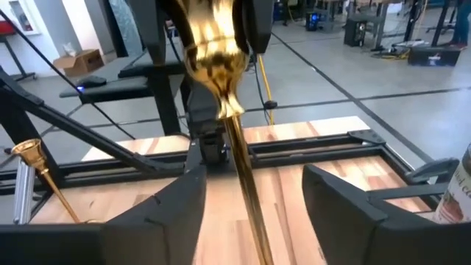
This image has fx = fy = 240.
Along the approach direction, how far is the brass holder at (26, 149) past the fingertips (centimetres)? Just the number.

18.7

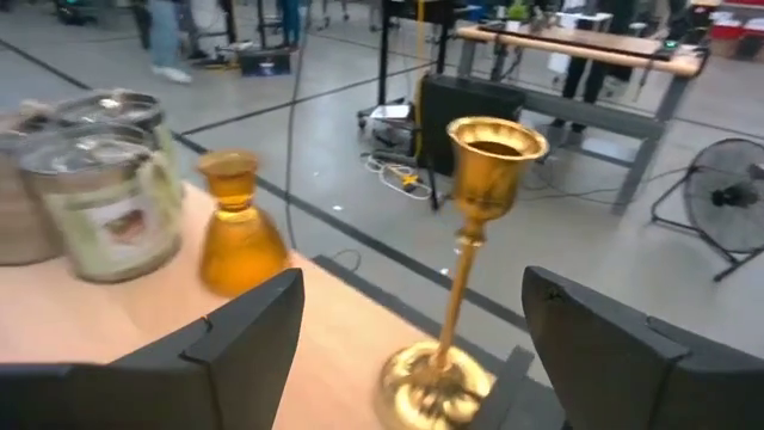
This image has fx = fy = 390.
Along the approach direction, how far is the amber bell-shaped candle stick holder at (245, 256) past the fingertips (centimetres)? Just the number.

15.0

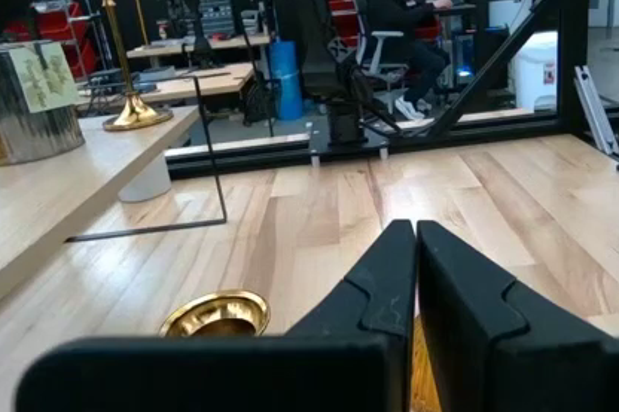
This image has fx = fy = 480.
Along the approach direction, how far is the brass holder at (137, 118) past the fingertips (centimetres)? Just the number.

36.3

